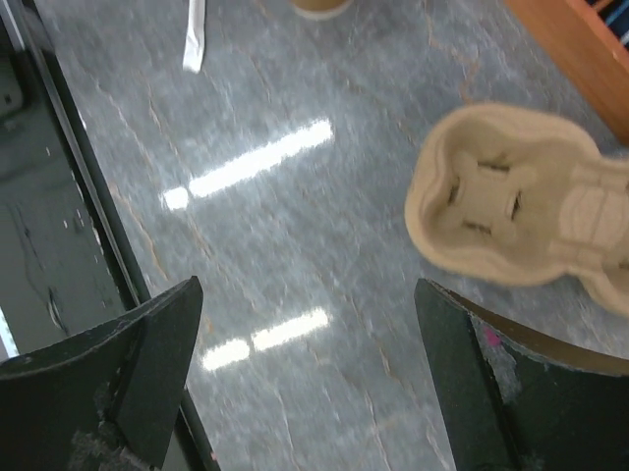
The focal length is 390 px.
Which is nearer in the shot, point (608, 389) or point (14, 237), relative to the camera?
point (608, 389)

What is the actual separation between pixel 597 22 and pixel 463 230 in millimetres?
145

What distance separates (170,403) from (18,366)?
0.054 meters

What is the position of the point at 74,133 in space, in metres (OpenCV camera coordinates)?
(-0.210, -0.090, 0.334)

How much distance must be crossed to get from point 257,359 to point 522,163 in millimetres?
249

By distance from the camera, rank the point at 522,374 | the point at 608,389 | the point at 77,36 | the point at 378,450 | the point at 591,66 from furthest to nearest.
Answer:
1. the point at 77,36
2. the point at 378,450
3. the point at 591,66
4. the point at 522,374
5. the point at 608,389

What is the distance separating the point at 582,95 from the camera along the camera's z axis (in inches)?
10.79

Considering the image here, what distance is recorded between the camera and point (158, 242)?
32.6 centimetres

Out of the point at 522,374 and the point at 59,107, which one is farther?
the point at 59,107

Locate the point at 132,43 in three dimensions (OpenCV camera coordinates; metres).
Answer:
(-0.153, -0.163, 0.322)

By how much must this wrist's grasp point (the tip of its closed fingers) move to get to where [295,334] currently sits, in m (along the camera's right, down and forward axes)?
(-0.012, 0.059, 0.163)

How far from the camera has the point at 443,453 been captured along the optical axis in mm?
299

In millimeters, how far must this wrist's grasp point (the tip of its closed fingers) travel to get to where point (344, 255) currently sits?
157

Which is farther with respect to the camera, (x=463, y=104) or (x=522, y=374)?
(x=463, y=104)

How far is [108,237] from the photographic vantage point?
33.8 centimetres

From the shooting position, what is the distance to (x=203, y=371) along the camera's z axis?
0.325 m

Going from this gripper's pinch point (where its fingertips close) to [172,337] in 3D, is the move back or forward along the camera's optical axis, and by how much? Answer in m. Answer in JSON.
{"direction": "back", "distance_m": 0.031}

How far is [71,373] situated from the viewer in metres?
0.069

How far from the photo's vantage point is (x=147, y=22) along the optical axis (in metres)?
0.319

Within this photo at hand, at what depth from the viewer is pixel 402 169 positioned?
11.58 inches

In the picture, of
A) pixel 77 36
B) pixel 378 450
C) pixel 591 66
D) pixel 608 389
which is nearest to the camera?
pixel 608 389

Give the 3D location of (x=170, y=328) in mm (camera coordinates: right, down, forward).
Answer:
(-43, 28, 116)

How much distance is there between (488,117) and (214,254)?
8.87 inches

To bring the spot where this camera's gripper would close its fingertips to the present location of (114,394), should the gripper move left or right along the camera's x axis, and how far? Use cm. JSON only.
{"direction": "left", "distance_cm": 4.2}

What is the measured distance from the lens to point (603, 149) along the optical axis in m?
0.273

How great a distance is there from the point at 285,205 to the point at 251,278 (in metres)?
0.066

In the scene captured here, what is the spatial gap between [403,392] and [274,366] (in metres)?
0.105
